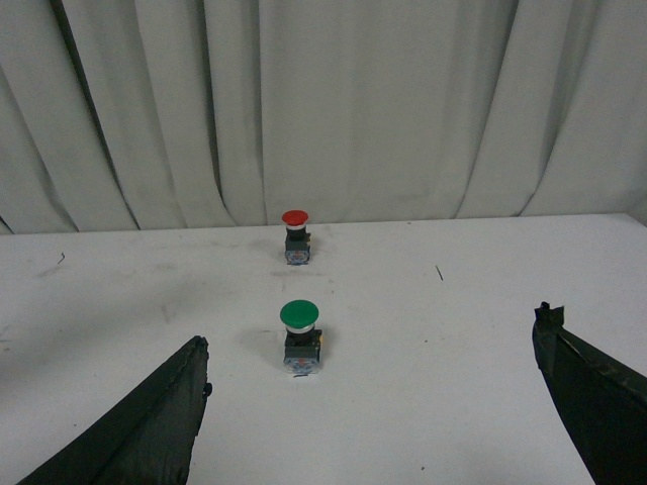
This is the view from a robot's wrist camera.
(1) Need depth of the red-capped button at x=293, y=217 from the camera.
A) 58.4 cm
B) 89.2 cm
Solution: A) 58.4 cm
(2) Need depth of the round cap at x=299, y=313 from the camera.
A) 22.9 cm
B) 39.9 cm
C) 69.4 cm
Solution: B) 39.9 cm
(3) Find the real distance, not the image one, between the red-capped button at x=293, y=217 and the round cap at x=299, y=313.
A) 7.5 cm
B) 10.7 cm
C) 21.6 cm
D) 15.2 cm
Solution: C) 21.6 cm
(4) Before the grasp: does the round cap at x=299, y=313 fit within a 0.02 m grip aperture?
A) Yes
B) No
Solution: B) No
